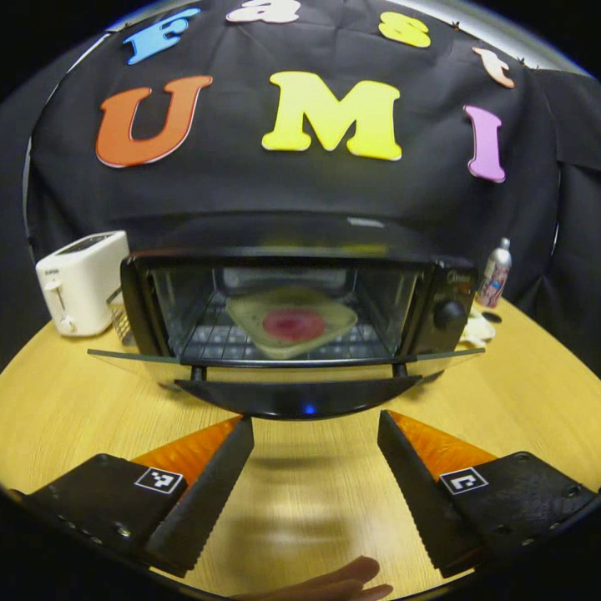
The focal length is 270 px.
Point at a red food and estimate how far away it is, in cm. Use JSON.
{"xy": [291, 324], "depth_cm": 31.4}
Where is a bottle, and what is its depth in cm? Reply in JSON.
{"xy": [499, 264], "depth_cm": 47.4}
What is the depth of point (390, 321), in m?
0.280
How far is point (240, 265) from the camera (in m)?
0.192
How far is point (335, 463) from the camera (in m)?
0.213
